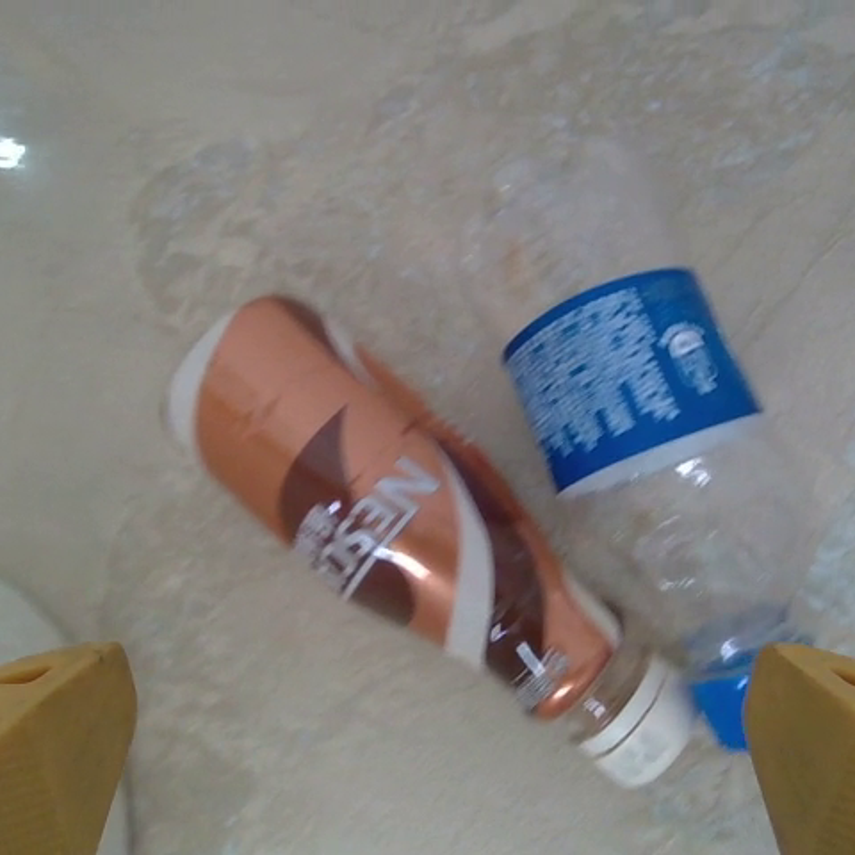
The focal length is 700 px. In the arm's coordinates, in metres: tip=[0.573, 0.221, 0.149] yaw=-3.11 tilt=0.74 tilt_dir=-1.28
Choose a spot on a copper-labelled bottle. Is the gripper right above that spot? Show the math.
Copper-labelled bottle: at (385, 517)
Going straight down, the gripper lands at: (522, 638)
Offset right in the picture ≈ -0.031 m
Offset up in the picture ≈ 0.029 m
Picture right, in the arm's axes = (cos(yaw), sin(yaw)) = (cos(-3.11), sin(-3.11)) = (-1.000, -0.032)
Picture up, in the arm's axes = (-sin(yaw), cos(yaw)) = (0.032, -1.000)
Move = offset right × picture right + offset up × picture up = -0.031 × (-1.000, -0.032) + 0.029 × (0.032, -1.000) = (0.032, -0.028) m
New position = tip + move = (0.573, 0.221) + (0.032, -0.028) = (0.605, 0.193) m
Length of the move = √(0.032² + (-0.028)²) = 0.043 m
Lined up (within 0.02 m)? 0.043 ≥ 0.02, so no
